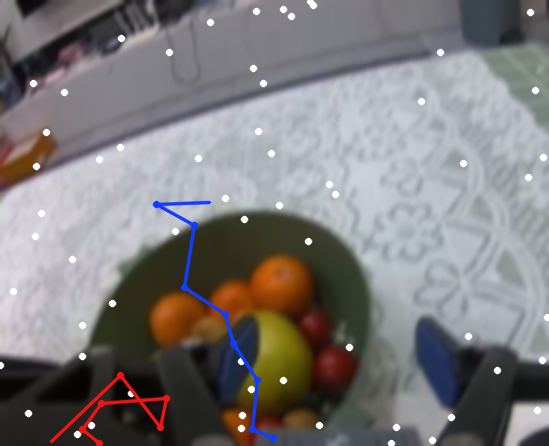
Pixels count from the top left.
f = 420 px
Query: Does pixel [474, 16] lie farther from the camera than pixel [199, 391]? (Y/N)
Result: Y
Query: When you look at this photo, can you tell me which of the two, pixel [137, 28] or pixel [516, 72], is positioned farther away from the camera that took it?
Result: pixel [137, 28]
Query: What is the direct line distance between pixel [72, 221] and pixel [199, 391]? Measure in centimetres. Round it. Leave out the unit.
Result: 57
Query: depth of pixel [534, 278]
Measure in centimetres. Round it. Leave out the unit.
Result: 28
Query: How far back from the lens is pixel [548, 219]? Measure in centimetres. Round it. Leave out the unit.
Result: 31
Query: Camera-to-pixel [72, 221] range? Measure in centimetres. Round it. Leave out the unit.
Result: 57
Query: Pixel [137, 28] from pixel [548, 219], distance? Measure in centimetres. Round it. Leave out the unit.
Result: 201
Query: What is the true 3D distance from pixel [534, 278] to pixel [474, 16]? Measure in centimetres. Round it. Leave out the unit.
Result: 146
